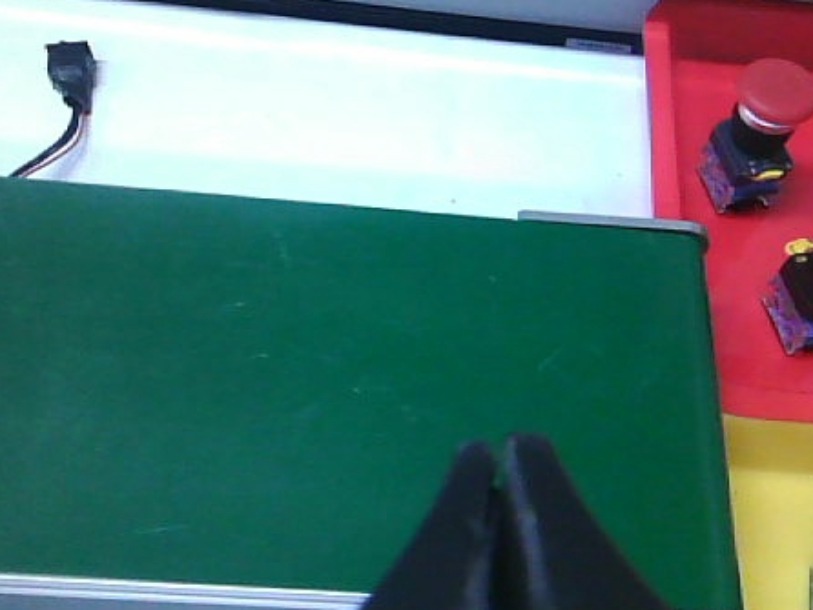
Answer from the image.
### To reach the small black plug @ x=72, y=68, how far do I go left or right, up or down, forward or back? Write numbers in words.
Left twenty-two centimetres / up zero centimetres / forward thirty-six centimetres.

